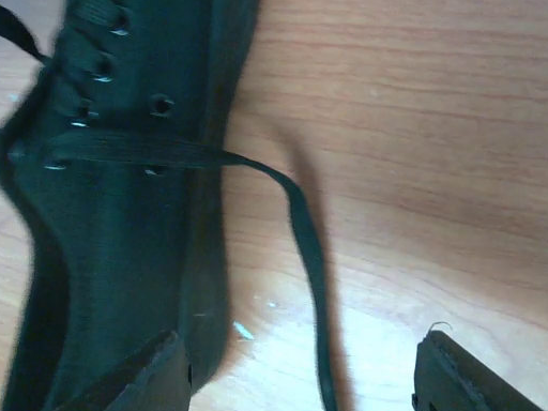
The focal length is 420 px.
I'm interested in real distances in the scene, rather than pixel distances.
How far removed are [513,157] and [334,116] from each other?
6.3cm

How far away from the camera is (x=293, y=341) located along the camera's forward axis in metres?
0.170

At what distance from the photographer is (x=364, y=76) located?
0.151 m

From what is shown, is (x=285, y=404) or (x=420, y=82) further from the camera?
(x=285, y=404)

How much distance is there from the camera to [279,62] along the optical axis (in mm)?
167

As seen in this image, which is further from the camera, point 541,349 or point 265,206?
point 265,206

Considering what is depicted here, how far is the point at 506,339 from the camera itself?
0.435 feet

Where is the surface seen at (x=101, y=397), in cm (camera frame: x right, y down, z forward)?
(-2.6, 2.8, 6.3)

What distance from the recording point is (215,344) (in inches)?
6.81

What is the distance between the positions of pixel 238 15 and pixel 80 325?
0.124 meters

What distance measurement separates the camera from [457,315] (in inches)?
5.49

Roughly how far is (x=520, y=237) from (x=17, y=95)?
26.5 centimetres

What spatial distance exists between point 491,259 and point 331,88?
0.083 meters

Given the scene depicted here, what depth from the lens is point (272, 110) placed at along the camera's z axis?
6.66 inches

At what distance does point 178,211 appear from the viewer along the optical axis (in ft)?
0.497

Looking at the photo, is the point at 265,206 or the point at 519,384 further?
the point at 265,206

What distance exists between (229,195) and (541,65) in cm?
12.2

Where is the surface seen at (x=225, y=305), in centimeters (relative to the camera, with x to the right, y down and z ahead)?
(-2.0, 4.2, 17.7)

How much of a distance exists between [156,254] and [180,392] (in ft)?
0.221

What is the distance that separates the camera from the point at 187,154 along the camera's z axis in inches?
5.68

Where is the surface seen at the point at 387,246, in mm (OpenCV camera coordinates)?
(41, 15, 150)
